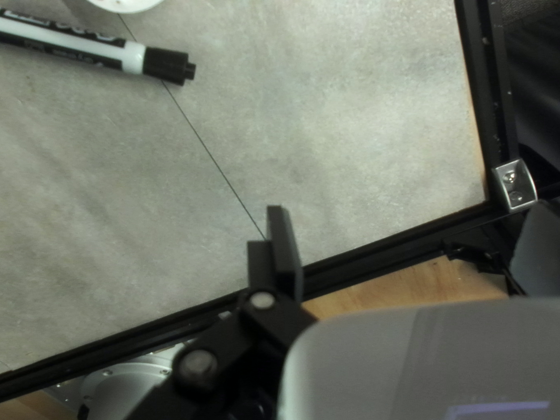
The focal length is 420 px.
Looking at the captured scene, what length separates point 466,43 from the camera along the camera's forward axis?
0.244 m

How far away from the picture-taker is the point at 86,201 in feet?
0.900

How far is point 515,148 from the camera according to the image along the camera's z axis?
289mm

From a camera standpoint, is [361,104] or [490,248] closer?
[361,104]

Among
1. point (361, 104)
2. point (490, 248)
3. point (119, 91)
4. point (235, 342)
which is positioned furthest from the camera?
point (490, 248)

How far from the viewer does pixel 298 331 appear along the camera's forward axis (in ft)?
0.288

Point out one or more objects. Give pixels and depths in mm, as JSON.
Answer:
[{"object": "marker", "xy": [70, 45], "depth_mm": 203}]

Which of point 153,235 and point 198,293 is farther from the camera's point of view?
point 198,293

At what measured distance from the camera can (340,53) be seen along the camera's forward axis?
0.238 m

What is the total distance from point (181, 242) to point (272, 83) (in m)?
0.133

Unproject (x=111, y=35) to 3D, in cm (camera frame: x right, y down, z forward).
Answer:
(-9.0, -9.3, 21.8)

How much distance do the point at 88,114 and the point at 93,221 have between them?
0.081 meters

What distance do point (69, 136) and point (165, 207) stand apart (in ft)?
0.246

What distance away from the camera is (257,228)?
0.998 feet

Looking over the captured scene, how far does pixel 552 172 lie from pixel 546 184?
0.045ft

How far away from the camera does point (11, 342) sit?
35.3 centimetres

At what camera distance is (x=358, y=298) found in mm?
363

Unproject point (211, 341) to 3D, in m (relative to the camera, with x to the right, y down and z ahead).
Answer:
(-0.017, 0.032, 0.100)
